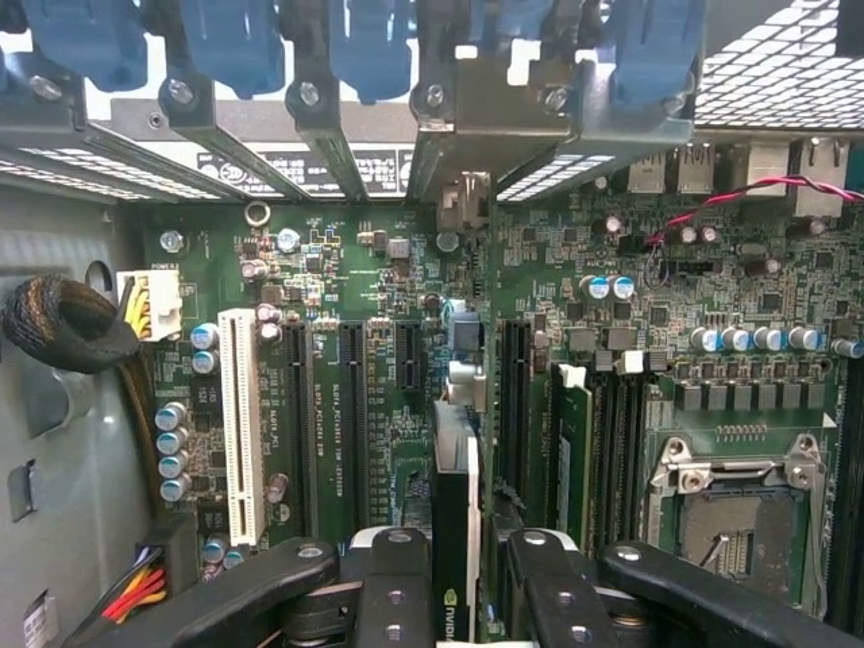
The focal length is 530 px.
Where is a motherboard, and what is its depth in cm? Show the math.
Position in the image: (650, 394)
Opposite edges: (156, 367), (842, 409)
Span in the image = √((842 - 156)² + (409 - 367)²) = 687 px
Real span ≈ 27.4 cm
Distance = focal length × real span / span in the image = 530 × 27.4 / 687 = 21.1 cm
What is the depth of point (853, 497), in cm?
22.0
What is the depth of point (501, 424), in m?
0.21
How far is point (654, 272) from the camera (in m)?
0.20
